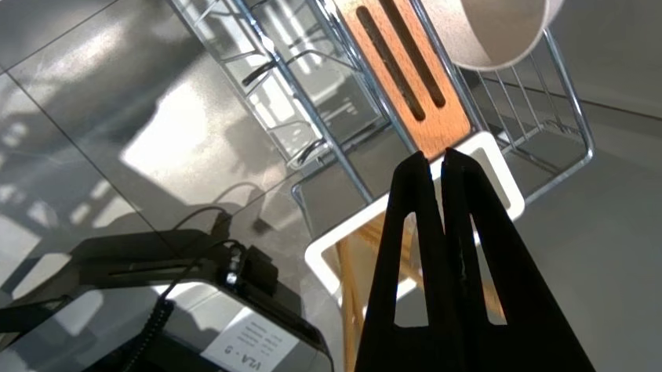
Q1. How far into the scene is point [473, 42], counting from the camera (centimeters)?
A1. Looks like 38.0 centimetres.

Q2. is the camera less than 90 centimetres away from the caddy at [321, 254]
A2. yes

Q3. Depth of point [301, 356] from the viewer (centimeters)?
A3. It's roughly 77.7 centimetres from the lens.

